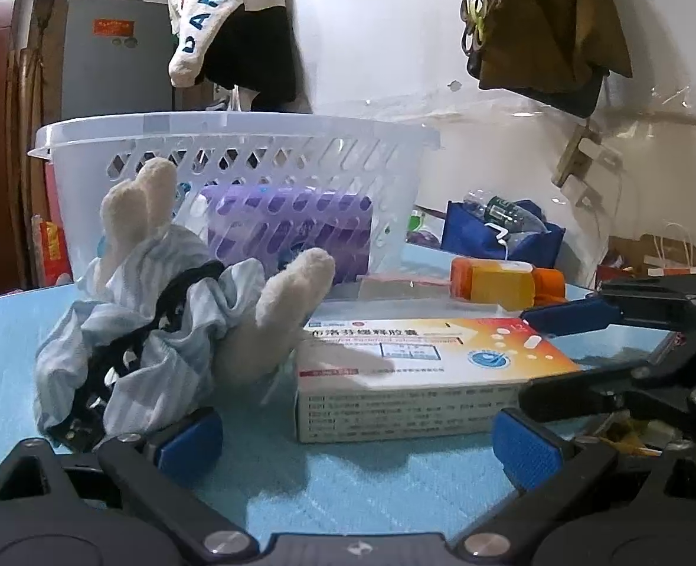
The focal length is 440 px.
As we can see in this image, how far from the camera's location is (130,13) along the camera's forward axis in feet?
7.008

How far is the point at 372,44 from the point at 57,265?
206.0 centimetres

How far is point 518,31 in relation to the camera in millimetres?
593

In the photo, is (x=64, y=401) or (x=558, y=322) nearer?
(x=64, y=401)

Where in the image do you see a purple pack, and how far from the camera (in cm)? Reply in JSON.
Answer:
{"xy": [291, 230], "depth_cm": 28.0}

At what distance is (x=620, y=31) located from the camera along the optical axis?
0.579 metres

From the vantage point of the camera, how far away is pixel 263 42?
52.84 inches

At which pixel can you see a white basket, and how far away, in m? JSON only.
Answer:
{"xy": [238, 171], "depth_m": 0.249}

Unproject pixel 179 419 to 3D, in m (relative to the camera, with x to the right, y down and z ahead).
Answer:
(-0.053, 0.042, 0.127)

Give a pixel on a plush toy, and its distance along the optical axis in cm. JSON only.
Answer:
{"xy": [167, 342], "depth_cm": 13.2}

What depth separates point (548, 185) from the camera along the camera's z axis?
84.7cm

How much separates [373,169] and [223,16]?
119.4cm

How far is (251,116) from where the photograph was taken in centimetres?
23.2

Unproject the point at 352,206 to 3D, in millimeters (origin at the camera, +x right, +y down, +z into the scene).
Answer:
(3, -52, 296)

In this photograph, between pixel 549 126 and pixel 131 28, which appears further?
pixel 131 28

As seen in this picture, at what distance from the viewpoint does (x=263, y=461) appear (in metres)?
0.146

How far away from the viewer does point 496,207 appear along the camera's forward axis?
2.901ft

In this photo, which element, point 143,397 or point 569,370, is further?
point 569,370

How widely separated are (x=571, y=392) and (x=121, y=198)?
7.11 inches

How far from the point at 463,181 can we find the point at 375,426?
946 millimetres
